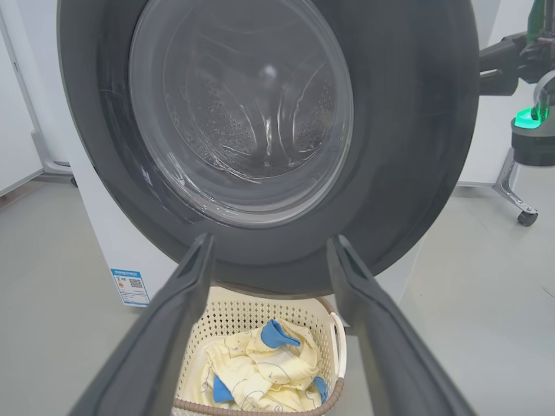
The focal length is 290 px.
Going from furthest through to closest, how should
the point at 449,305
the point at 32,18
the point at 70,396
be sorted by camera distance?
the point at 449,305 → the point at 70,396 → the point at 32,18

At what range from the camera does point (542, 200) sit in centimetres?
105.4

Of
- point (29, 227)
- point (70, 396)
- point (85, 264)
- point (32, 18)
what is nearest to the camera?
point (32, 18)

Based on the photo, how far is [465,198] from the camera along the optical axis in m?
1.072

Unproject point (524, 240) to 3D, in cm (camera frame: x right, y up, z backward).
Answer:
(73.6, -9.9, -86.3)

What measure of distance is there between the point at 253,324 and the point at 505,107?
104.4 cm

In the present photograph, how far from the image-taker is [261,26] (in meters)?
0.339

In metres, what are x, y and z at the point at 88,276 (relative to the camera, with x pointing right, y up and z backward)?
(-0.489, -0.177, -0.734)

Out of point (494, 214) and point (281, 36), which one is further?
point (494, 214)

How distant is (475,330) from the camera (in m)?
0.611

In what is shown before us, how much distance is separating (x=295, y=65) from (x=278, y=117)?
76 millimetres

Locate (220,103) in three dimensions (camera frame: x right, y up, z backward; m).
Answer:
(-0.083, 0.152, -0.417)

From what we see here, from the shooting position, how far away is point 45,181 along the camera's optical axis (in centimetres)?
120.9

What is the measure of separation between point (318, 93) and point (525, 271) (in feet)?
2.541

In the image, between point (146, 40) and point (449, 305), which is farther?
point (449, 305)

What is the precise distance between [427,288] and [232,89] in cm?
63.6

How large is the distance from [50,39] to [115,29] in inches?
4.01

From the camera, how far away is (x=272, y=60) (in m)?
0.368

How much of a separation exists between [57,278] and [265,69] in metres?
0.749

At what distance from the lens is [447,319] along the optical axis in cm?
63.4

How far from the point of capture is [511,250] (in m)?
0.827

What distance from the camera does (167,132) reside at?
1.396 ft
